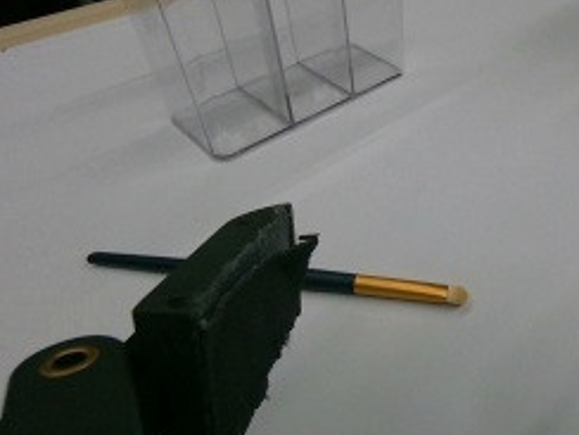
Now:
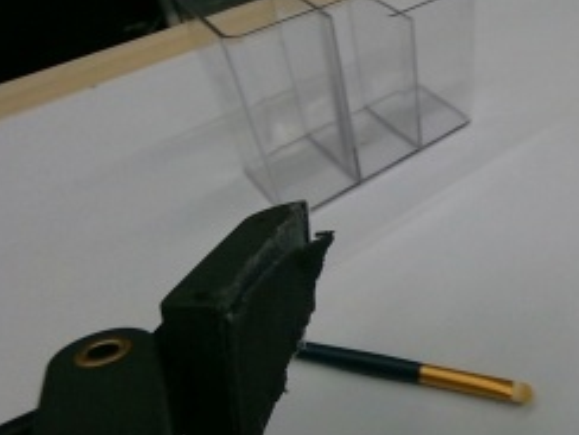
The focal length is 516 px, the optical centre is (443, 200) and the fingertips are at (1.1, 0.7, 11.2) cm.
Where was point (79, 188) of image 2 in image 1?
out of view
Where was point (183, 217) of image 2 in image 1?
[108, 165]
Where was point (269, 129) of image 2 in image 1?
[202, 81]
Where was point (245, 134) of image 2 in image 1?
[177, 86]
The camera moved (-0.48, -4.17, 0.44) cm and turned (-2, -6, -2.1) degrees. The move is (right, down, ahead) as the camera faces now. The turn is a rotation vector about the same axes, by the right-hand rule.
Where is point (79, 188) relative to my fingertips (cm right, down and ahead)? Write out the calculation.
Match in image 1: out of view, so can't triangulate
Estimated depth ≈ 27.9 cm
Right of the camera ≈ -19.9 cm
Down from the camera ≈ -0.7 cm
From the fingertips = (right, down, depth) − fingertips = (-19.9, -0.7, 27.9) − (1.1, 0.7, 11.2) = (-21.0, -1.4, 16.7) cm
Between the fingers? no
